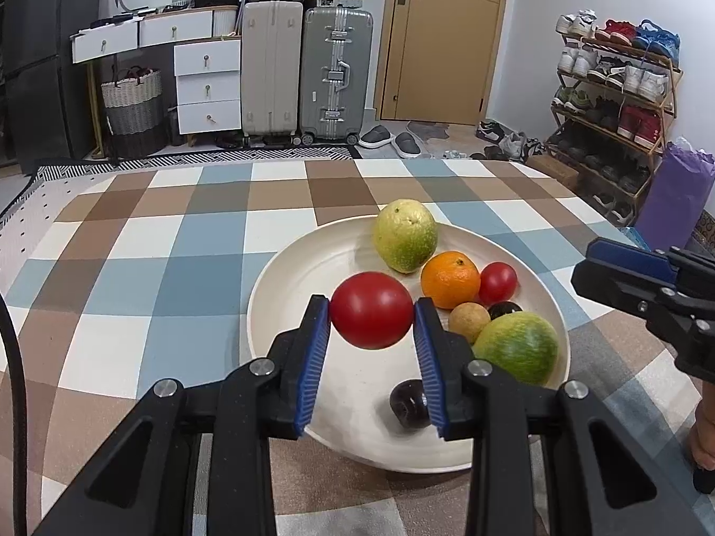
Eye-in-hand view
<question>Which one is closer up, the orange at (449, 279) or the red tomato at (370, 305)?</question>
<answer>The red tomato.</answer>
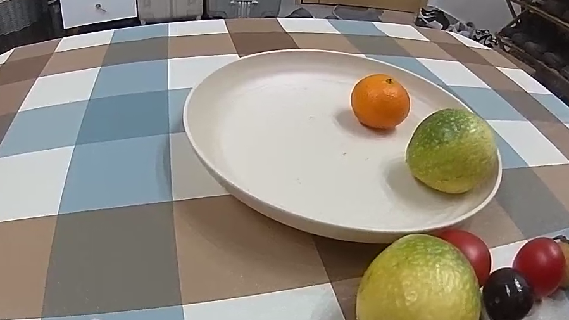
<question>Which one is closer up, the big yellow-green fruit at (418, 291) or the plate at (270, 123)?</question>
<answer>The big yellow-green fruit.</answer>
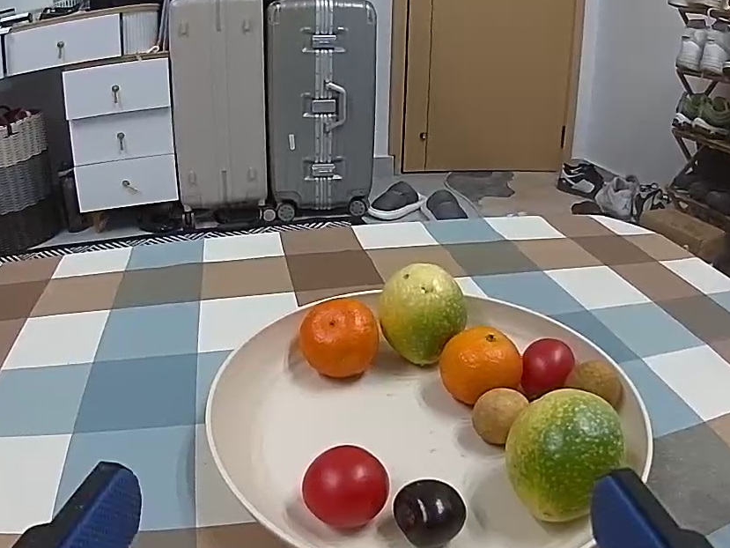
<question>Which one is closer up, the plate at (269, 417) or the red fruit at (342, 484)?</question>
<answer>The red fruit.</answer>
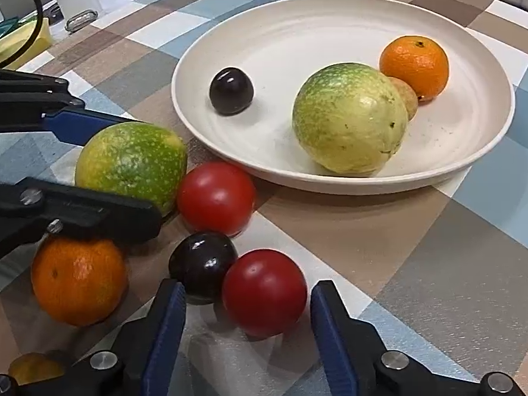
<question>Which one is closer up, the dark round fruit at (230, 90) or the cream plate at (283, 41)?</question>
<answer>The dark round fruit.</answer>
